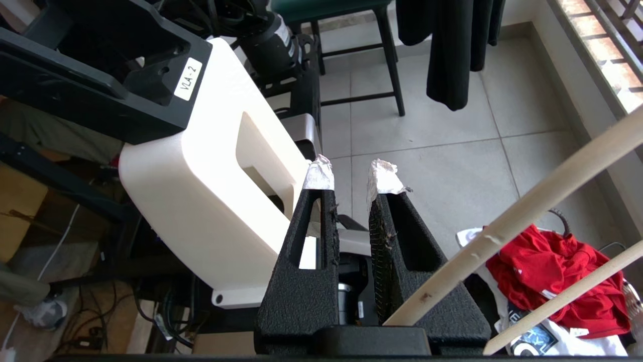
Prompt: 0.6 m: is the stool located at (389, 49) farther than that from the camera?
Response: yes

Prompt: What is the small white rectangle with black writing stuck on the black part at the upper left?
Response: It is a label that reads VLA-2.

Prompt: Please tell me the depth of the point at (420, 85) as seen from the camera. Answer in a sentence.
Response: It's 1.61 m away.

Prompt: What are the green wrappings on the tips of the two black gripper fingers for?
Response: The wrappings are silvery white, not green.

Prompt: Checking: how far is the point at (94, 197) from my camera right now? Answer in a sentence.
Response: The camera is 1.32 m from the point at (94, 197).

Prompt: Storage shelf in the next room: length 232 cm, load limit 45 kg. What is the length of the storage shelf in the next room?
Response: The storage shelf in the next room is 232 cm long.

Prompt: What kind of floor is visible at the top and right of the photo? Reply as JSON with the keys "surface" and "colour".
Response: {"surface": "tiled floor", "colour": "grey"}

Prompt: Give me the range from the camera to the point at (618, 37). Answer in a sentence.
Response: The camera is 1.03 m from the point at (618, 37).

